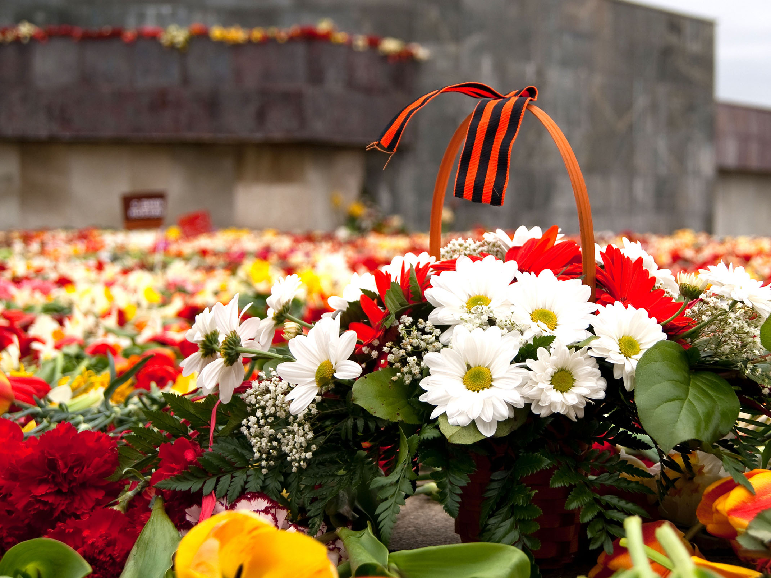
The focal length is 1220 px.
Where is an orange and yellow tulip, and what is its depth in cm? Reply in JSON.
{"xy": [651, 541], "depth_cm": 71.0}
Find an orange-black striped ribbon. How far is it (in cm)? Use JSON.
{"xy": [479, 139], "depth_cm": 76.3}
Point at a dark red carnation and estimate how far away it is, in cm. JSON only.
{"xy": [66, 473], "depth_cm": 78.0}
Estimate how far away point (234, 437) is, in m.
0.78
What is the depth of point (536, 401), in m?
0.70
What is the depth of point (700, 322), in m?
0.74
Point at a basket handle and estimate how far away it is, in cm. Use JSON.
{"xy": [571, 173], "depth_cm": 75.7}
